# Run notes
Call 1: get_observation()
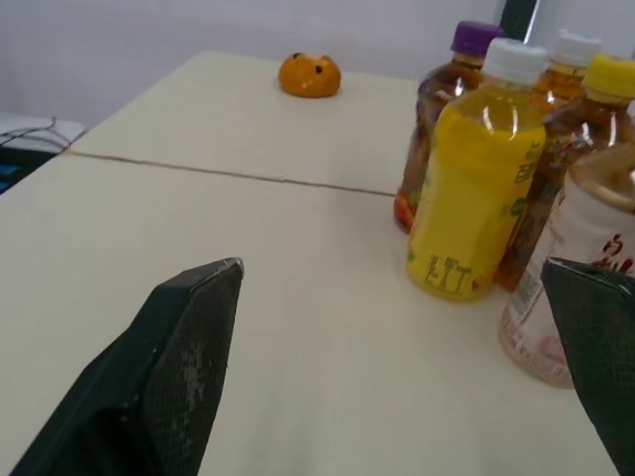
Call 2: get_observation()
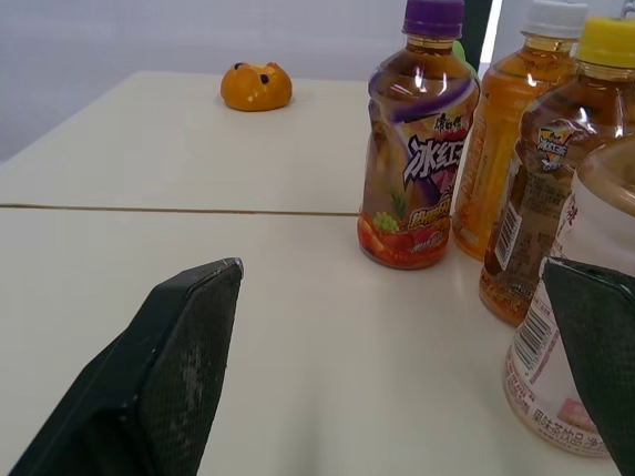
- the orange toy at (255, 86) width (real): 0.057 m.
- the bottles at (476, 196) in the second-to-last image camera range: 0.245 m.
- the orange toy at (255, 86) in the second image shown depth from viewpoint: 0.501 m.
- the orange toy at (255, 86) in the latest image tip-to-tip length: 0.084 m.
